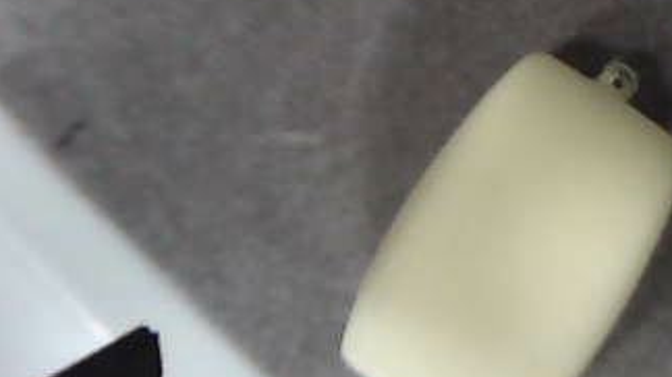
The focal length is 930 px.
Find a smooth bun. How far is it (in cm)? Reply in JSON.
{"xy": [519, 251], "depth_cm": 14.4}
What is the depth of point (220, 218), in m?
0.19
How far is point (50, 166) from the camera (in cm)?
19.4
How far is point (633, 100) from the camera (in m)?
0.17
